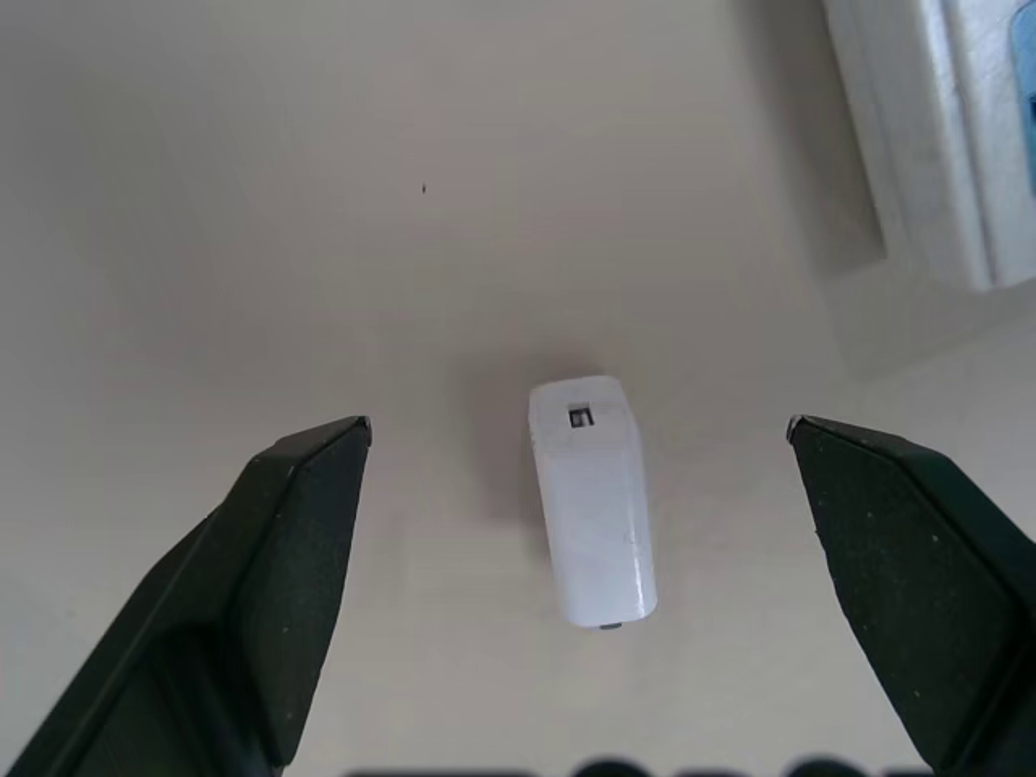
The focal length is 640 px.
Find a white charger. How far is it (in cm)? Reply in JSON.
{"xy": [594, 501], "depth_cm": 13.6}
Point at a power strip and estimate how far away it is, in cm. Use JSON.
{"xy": [931, 130], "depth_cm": 11.1}
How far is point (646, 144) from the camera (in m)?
0.144
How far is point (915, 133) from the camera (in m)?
0.116
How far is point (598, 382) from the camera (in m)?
0.146
